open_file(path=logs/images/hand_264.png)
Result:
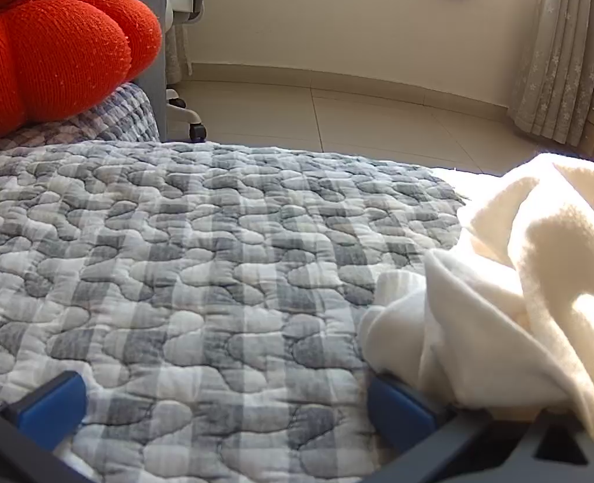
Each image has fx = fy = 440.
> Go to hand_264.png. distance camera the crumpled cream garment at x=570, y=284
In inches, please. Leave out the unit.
4.0
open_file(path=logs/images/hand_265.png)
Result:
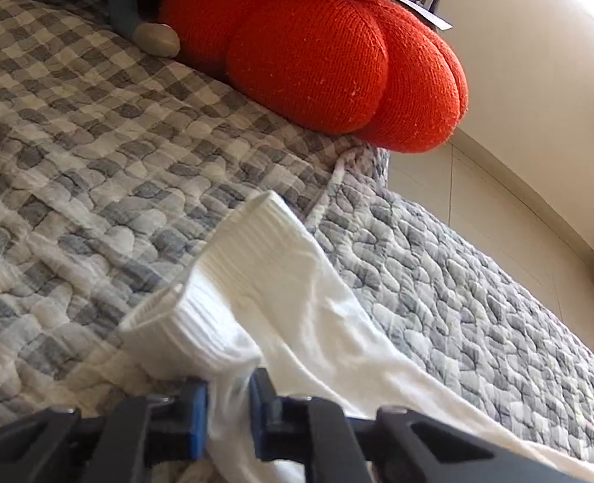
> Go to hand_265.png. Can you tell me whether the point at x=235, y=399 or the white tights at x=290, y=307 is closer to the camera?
point at x=235, y=399
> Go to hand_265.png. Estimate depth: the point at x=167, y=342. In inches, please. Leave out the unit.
5.5
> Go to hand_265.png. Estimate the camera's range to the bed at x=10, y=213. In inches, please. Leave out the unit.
7.5
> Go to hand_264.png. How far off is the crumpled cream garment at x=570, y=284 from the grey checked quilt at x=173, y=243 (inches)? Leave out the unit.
7.1
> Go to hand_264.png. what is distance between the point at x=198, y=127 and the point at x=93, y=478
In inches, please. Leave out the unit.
53.8
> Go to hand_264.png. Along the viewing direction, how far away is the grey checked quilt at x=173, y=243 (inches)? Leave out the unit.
8.6
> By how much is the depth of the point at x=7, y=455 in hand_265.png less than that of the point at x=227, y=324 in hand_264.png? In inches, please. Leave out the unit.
4.2
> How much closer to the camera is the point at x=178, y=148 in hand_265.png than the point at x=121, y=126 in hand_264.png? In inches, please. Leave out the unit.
8.0
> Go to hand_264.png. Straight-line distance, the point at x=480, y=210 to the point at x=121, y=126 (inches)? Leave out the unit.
18.4
